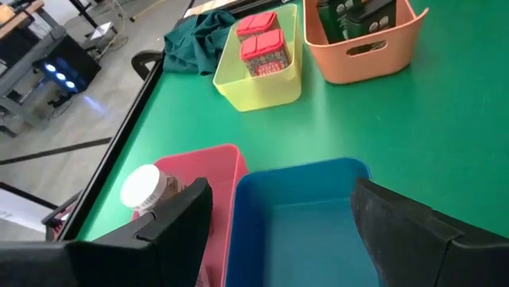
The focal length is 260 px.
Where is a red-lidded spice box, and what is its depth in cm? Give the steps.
Position in the image: (264, 52)
Opposite edges: (243, 60), (285, 47)
Apparent size = √((285 - 243)² + (60 - 47)²) = 44 px
Actual size ≈ 6.3 cm
Depth = focal length × actual size / apparent size = 260 × 6.3 / 44 = 37.2 cm
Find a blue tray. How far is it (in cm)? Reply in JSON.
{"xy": [297, 248], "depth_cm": 26.4}
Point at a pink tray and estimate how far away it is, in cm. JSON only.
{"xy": [216, 163], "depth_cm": 31.9}
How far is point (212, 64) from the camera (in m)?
0.515
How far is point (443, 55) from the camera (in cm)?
34.1
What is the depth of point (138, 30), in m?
3.570
